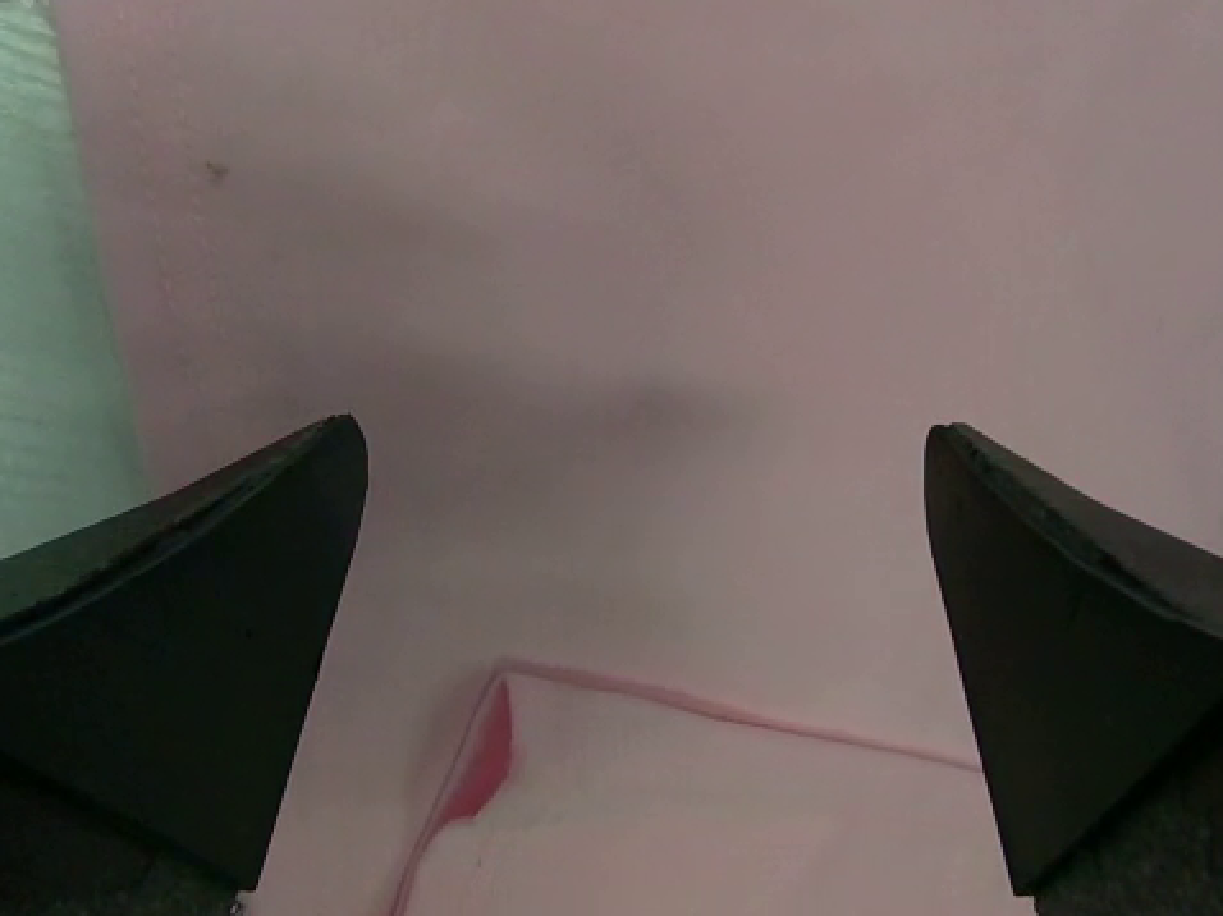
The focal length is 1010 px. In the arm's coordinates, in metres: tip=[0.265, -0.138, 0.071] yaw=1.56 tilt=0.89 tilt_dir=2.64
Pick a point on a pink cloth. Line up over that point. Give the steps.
Pink cloth: pixel (666, 106)
Spot straight below the gripper: (519, 378)
Offset right in the image ≈ 0.030 m
Offset up in the image ≈ 0.053 m
Image right, in the arm's axes = (cos(yaw), sin(yaw)) = (cos(1.56), sin(1.56)) = (0.011, 1.000)
Image up, in the arm's axes = (-sin(yaw), cos(yaw)) = (-1.000, 0.011)
Move = offset right * image right + offset up * image up = 0.030 * (0.011, 1.000) + 0.053 * (-1.000, 0.011) = (-0.053, 0.031) m
Goal = tip + move = (0.265, -0.138) + (-0.053, 0.031) = (0.212, -0.107) m
Distance to move = sqrt((-0.053)^2 + 0.031^2) = 0.061 m
Lined up before the move (within 0.02 m)? 0.061 >= 0.02, so no
